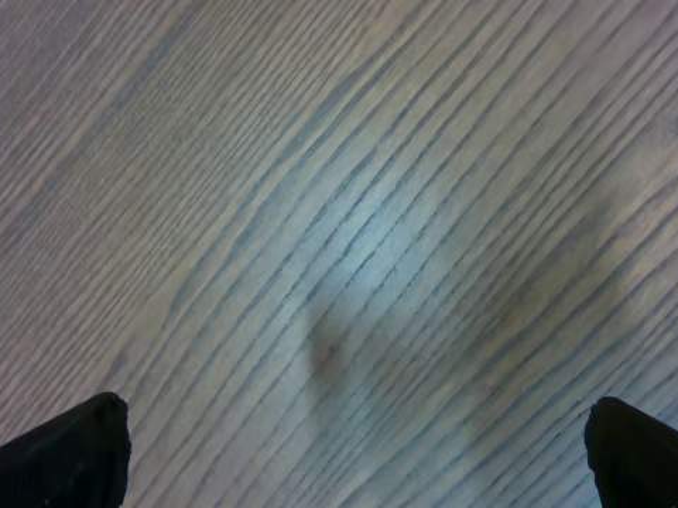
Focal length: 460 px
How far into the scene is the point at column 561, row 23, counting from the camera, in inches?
7.2 inches
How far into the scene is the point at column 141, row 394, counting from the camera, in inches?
8.7 inches
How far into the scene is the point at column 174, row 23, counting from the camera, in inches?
8.8 inches
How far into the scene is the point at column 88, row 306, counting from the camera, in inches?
9.0 inches
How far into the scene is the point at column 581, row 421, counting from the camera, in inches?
7.0 inches
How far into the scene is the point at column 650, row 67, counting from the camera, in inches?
6.9 inches
